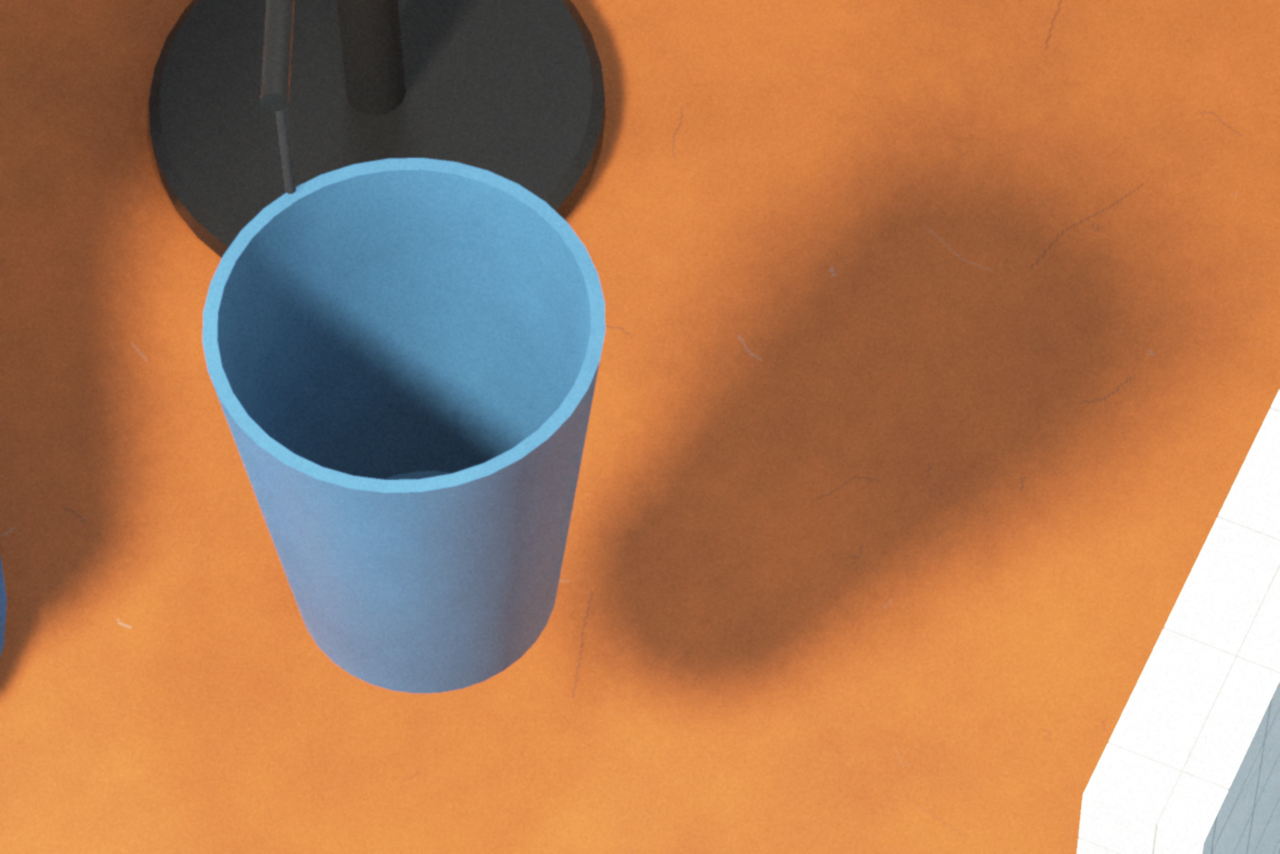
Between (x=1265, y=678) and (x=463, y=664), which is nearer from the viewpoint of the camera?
(x=1265, y=678)

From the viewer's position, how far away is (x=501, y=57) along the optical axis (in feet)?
4.604

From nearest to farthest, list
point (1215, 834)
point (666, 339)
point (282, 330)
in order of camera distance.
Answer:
point (1215, 834)
point (282, 330)
point (666, 339)

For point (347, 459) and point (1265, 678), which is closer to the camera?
point (1265, 678)

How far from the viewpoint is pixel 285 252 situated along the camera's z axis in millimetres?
1130

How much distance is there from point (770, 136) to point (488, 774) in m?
0.200

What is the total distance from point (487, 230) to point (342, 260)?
0.105 ft

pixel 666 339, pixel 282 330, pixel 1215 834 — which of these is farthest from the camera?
pixel 666 339

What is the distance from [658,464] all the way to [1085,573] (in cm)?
10.9

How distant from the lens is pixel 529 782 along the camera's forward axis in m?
1.303

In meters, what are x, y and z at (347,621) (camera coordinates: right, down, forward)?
(-0.062, 0.041, 1.149)

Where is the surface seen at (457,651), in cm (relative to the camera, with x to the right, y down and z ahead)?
(-3.9, 4.8, 115.7)

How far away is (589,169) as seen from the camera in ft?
4.563

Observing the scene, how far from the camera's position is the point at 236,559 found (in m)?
1.338

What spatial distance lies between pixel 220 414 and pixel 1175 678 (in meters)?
0.539

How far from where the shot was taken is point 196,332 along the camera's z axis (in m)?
1.375

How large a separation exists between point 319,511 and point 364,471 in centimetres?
9.4

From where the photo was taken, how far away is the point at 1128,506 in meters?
1.342

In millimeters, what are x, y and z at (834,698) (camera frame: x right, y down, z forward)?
(47, 65, 1314)

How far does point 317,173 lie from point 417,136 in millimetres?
27

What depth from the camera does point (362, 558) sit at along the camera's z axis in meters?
1.115

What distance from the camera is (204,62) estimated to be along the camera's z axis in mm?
1404

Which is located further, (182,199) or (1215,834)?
(182,199)
